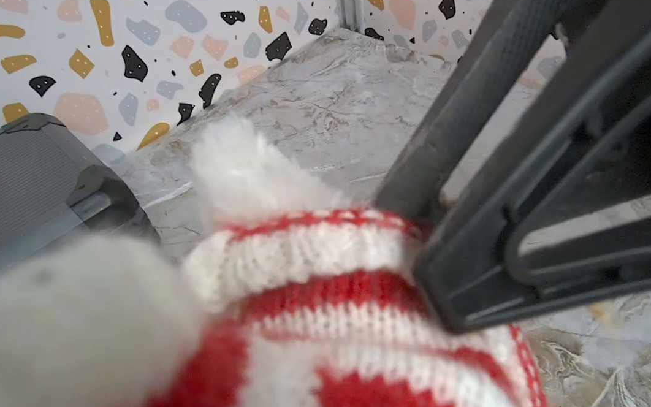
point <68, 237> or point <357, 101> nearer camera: Point <68, 237>
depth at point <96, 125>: 60.3 cm
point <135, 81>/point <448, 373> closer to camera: Point <448, 373>
